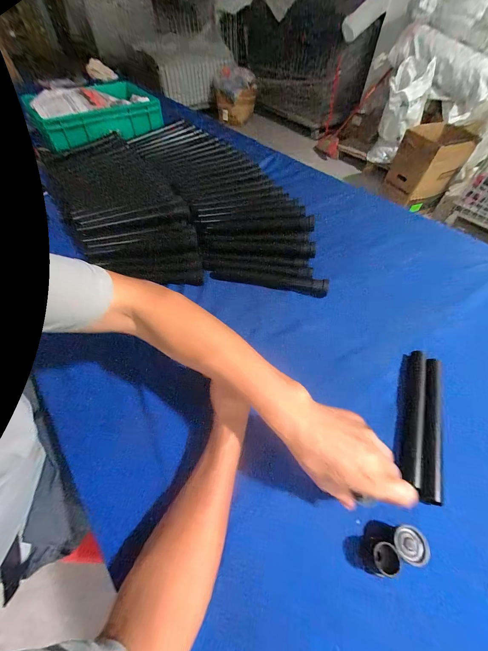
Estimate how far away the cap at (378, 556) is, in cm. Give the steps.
Endpoints: (362, 558), (399, 559)
Real span ≈ 4.2 cm
Apparent span = √((399 - 362)² + (559 - 558)²) = 37 px
Focal length ≈ 260 px
Depth = focal length × real span / apparent span = 260 × 4.2 / 37 = 29.5 cm
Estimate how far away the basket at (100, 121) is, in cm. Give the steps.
Endpoints: (31, 124), (161, 106)
Real span ≈ 45.5 cm
Apparent span = √((161 - 31)² + (124 - 106)²) = 131 px
Depth = focal length × real span / apparent span = 260 × 45.5 / 131 = 90.3 cm
